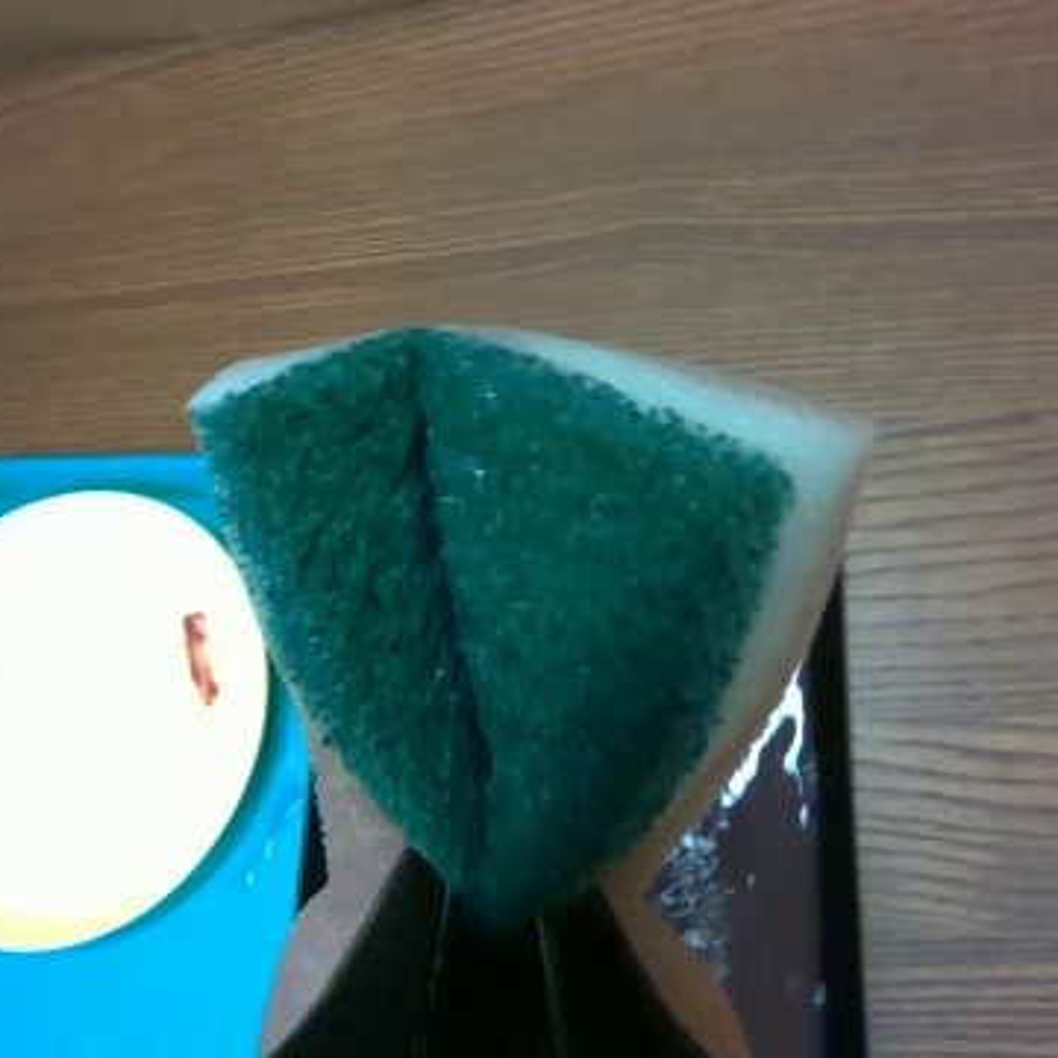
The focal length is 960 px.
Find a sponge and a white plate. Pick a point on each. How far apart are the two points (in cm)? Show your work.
Sponge: pixel (598, 621), depth ≈ 7.7 cm
White plate: pixel (69, 686), depth ≈ 40.9 cm
Offset in the image plane ≈ 19.9 cm
Depth offset = 40.9 - 7.7 = 33.2 cm
Total distance = √(offset in the image plane² + depth offset²) = √(19.9² + 33.2²) = 38.7 cm
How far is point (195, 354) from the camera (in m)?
0.461
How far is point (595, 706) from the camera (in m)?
0.077
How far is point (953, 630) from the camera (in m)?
0.350
